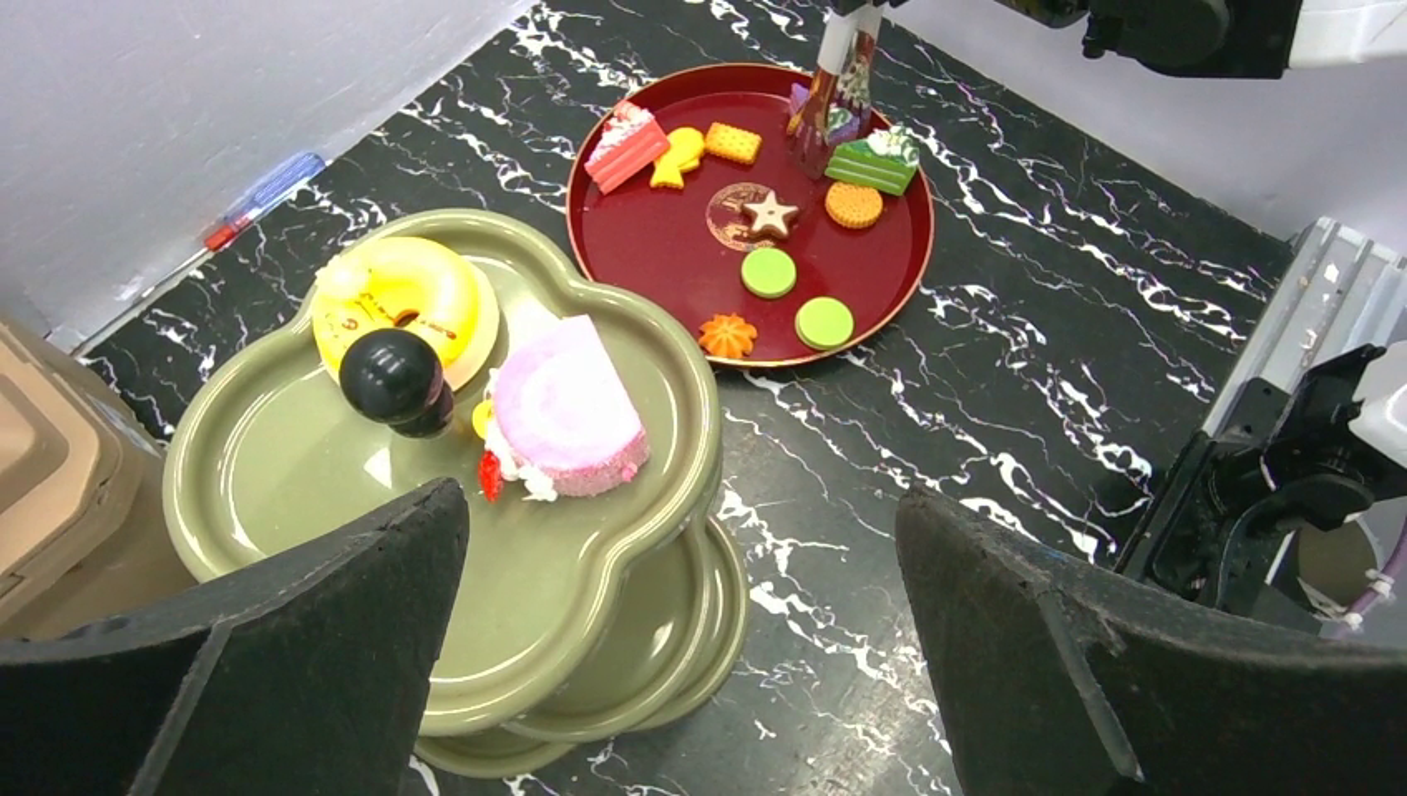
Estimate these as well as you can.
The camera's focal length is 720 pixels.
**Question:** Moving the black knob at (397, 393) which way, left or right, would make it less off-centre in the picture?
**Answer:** right

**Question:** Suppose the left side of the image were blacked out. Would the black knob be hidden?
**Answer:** yes

